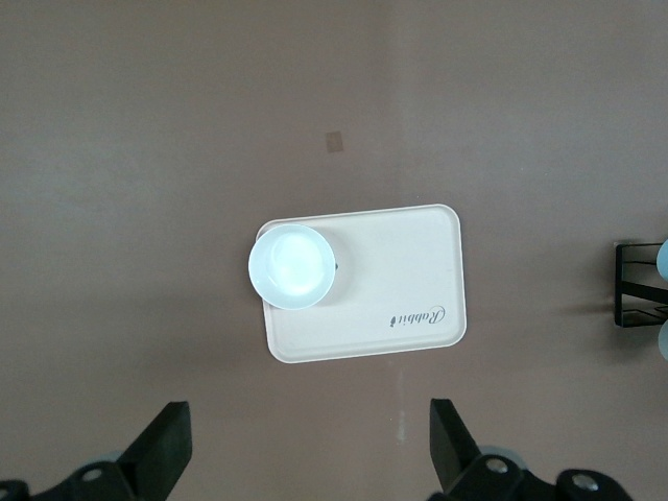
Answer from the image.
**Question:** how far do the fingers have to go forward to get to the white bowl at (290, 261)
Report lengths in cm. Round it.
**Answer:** 43 cm

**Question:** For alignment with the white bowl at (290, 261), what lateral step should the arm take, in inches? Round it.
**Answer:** 2 in left

